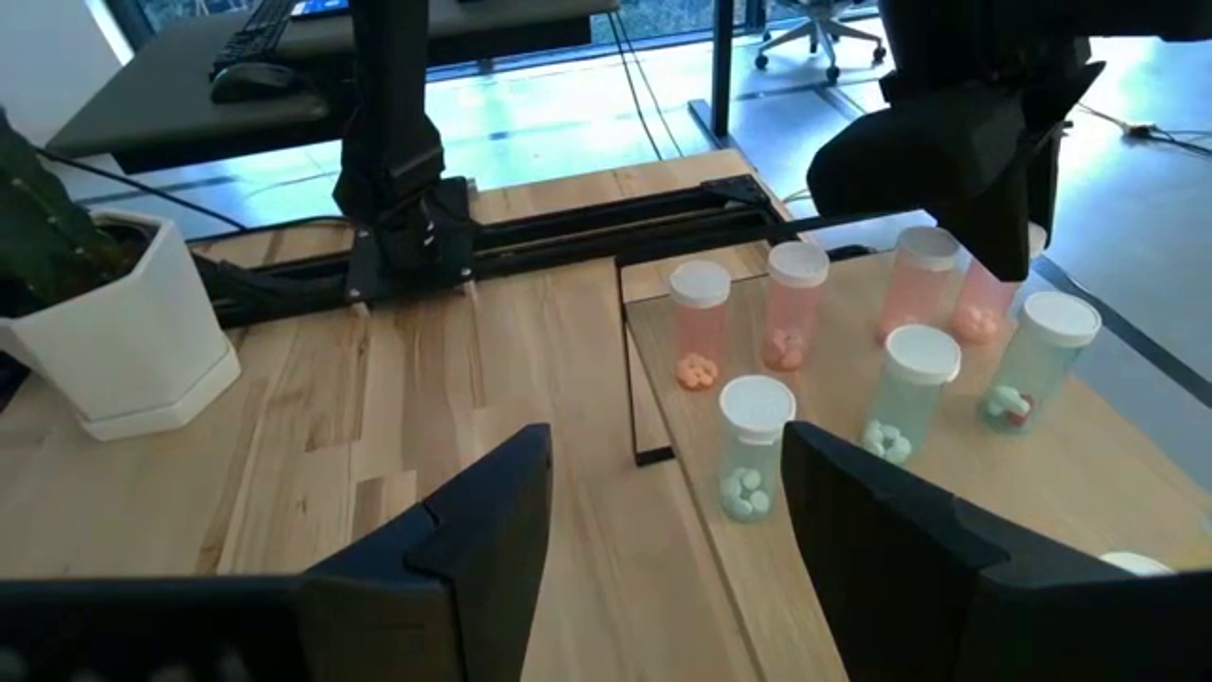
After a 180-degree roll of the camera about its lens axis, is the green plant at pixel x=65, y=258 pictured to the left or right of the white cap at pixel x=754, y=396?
Right
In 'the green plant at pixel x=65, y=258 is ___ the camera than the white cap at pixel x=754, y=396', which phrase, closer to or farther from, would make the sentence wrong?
Closer to
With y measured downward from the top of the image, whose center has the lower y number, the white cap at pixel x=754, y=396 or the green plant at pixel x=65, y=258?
The green plant
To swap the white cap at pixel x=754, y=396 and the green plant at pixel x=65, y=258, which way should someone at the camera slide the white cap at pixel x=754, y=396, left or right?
Left
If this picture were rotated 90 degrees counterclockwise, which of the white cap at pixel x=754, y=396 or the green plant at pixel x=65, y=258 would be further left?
The green plant
